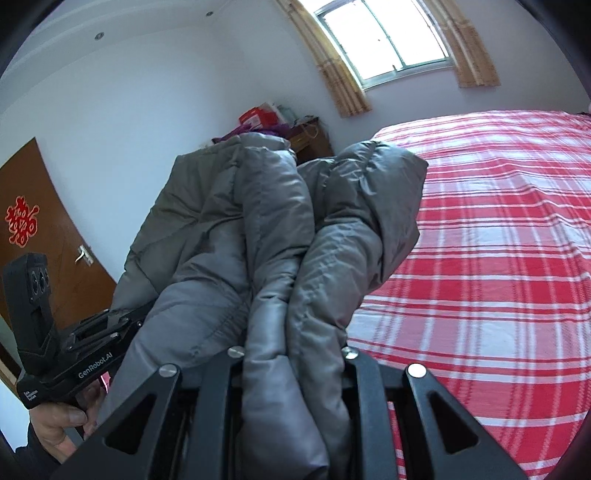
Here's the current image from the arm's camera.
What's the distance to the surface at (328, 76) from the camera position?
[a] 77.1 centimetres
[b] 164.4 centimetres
b
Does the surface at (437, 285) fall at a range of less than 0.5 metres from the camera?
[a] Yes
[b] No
a
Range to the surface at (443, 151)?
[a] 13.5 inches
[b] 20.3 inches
b
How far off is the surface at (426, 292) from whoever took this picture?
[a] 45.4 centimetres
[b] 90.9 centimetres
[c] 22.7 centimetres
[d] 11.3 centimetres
c
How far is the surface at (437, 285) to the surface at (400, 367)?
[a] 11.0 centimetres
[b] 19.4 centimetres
a
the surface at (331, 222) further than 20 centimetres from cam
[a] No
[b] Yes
a
